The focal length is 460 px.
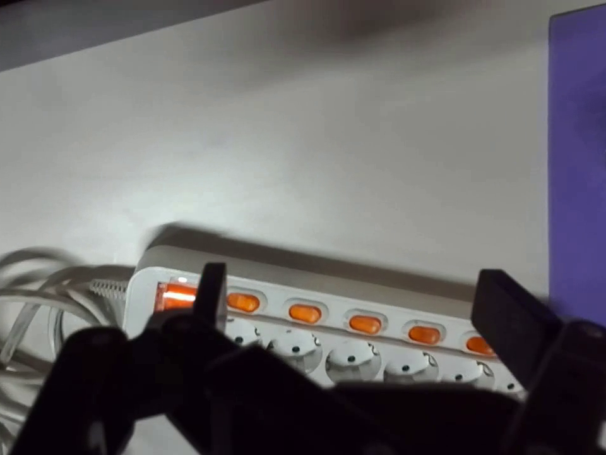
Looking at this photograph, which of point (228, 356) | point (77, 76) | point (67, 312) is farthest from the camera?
point (67, 312)

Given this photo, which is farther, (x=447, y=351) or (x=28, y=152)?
(x=447, y=351)

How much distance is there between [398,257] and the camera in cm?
34.0

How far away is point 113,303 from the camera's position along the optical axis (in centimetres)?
31.3

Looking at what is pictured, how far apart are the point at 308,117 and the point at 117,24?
0.128 meters

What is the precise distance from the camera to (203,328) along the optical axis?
0.112 metres

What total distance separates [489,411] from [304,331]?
0.744 ft

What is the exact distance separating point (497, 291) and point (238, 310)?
186mm

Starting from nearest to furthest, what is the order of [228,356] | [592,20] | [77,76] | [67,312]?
[228,356]
[77,76]
[592,20]
[67,312]

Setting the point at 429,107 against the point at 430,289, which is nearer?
the point at 429,107

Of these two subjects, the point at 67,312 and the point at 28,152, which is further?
the point at 67,312

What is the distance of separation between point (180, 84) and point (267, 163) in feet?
0.242

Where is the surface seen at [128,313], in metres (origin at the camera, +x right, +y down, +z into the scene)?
(-0.113, 0.056, 0.292)

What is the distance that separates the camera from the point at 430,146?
0.314 meters

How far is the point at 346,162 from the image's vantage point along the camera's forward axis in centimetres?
31.2

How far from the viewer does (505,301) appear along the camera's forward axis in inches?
5.72

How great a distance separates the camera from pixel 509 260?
34.9cm

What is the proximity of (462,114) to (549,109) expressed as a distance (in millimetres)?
56

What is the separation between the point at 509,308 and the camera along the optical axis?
0.472 feet

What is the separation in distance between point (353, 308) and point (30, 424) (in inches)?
9.82

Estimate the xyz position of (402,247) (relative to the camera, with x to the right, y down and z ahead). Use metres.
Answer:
(0.070, 0.014, 0.337)

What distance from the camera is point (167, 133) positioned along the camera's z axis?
293mm

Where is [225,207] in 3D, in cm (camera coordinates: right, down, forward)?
(-5.3, -1.4, 31.4)
